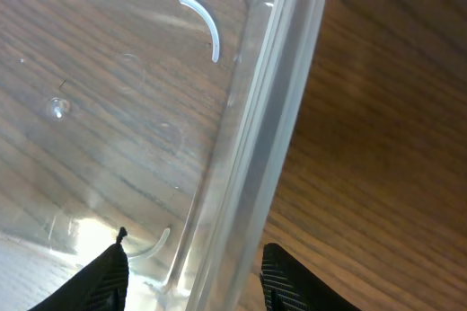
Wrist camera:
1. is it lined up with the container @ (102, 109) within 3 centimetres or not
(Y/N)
N.
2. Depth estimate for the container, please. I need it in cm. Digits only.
15.9
